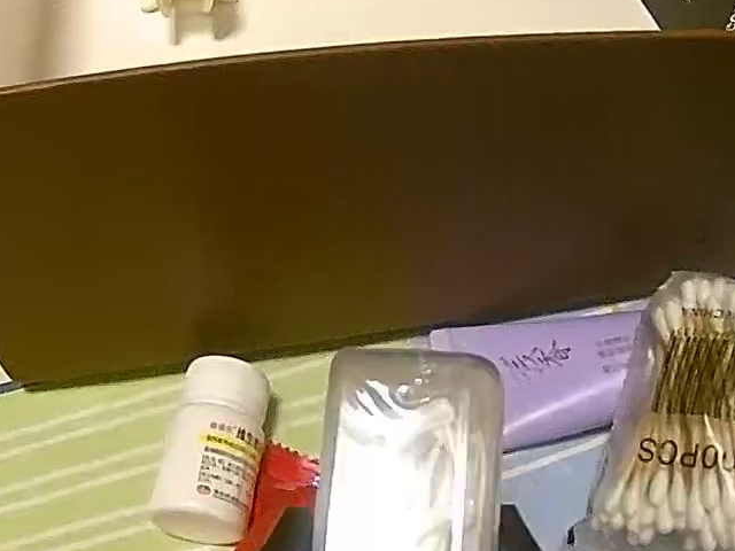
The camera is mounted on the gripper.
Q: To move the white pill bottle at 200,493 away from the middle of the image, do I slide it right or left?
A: left
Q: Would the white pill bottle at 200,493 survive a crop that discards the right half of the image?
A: yes
